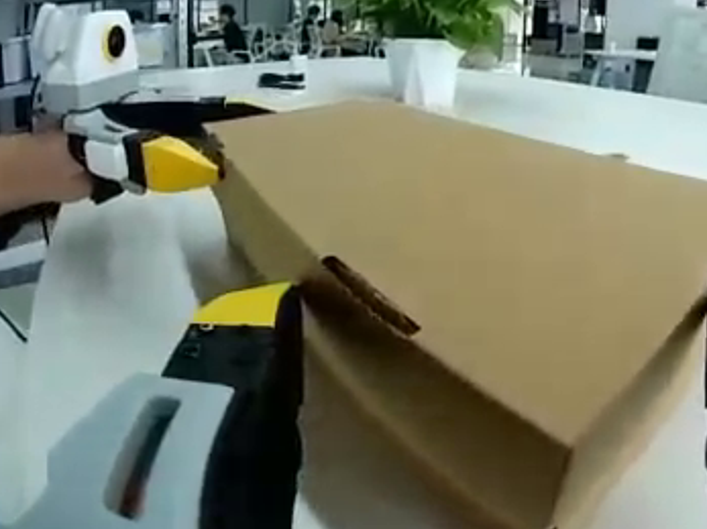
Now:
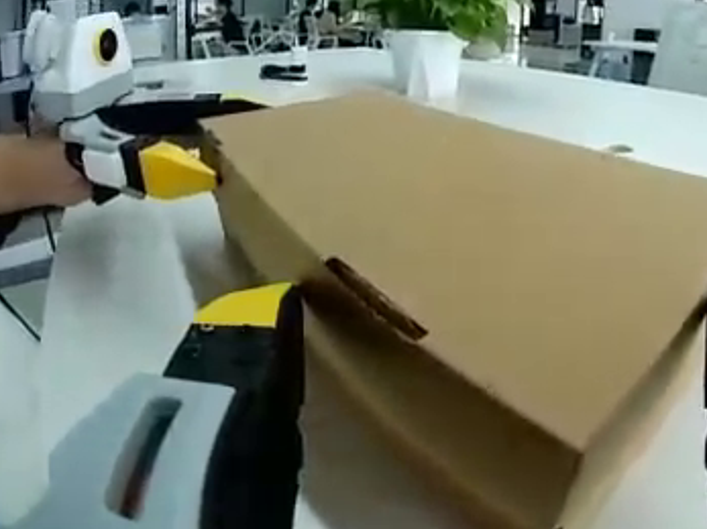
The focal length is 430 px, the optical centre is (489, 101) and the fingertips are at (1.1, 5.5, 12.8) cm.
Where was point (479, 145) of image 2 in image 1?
[478, 149]
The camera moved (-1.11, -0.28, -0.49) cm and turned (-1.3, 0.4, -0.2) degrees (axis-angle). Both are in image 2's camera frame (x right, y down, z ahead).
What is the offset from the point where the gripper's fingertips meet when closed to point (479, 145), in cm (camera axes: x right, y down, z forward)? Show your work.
In image 1: (478, 149)
Lens distortion: small
With the camera's turn undone = (478, 149) rotated by (1.3, -0.4, 0.2) degrees = (475, 139)
Disparity in y = 139 − 145 = -6 px, too small to triangulate
Depth ≈ 20.8 cm
Right of the camera = (x − centre x) × depth ÷ focal length = (479 − 489) × 20.8 ÷ 430 = -0.5 cm
Down from the camera = (y − centre y) × depth ÷ focal length = (145 − 101) × 20.8 ÷ 430 = 2.1 cm
From the fingertips = (right, down, depth) − fingertips = (-0.5, 2.1, 20.8) − (1.1, 5.5, 12.8) = (-1.6, -3.4, 8.0) cm
Is that point where the fingertips would close? no
